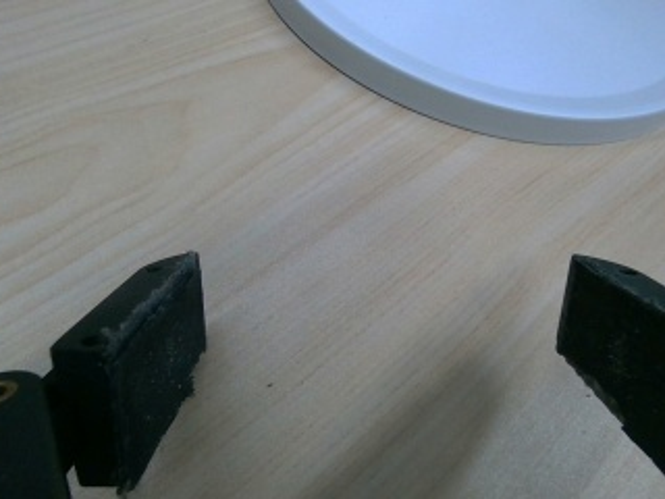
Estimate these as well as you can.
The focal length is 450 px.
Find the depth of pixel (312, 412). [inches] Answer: 4.2
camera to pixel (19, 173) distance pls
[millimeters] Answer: 125
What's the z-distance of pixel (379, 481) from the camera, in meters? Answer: 0.100
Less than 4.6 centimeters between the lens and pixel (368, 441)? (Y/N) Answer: N
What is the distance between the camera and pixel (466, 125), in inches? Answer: 6.0
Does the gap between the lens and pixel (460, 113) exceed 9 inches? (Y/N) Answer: N
